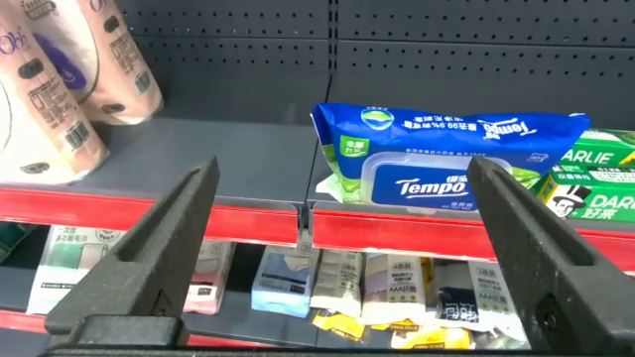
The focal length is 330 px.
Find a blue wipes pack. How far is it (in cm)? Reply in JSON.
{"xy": [400, 152], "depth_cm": 26.3}
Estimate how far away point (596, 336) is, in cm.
6.8
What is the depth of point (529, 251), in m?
0.09
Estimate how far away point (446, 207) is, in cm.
30.4
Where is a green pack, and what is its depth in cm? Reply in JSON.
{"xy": [587, 192], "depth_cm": 28.3}
